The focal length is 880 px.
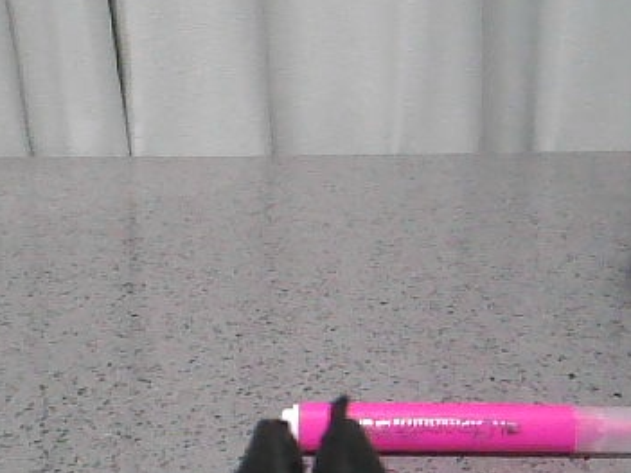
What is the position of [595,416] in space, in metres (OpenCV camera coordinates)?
(0.094, 0.060, 0.300)

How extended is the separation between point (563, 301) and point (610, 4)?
318 millimetres

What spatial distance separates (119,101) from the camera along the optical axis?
64.9 centimetres

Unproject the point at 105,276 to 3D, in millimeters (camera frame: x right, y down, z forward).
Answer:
(-106, 20, 446)

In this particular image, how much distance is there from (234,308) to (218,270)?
0.160 feet

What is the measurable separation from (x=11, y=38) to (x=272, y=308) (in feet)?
1.132

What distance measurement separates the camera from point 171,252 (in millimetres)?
479

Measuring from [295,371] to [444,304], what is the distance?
9.4 cm

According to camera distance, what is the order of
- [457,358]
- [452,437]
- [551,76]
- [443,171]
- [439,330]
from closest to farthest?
[452,437], [457,358], [439,330], [443,171], [551,76]

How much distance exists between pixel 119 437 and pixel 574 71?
1.562ft

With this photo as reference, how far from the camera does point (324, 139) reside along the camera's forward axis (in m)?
0.692

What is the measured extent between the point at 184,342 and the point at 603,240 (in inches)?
9.88

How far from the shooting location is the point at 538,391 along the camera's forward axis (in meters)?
0.340

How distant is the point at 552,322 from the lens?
395 mm

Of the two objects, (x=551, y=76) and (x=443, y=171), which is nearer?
(x=443, y=171)

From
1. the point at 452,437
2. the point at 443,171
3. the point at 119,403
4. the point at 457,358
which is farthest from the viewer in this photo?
the point at 443,171

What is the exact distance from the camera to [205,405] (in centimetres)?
32.9

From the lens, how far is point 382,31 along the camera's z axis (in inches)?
25.79

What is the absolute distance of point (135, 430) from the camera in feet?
1.028

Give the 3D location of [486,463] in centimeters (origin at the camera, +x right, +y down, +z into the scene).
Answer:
(5.7, 7.5, 29.6)

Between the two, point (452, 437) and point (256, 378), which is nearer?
point (452, 437)

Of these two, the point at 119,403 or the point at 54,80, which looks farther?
the point at 54,80

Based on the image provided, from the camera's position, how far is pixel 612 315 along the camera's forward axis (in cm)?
40.2
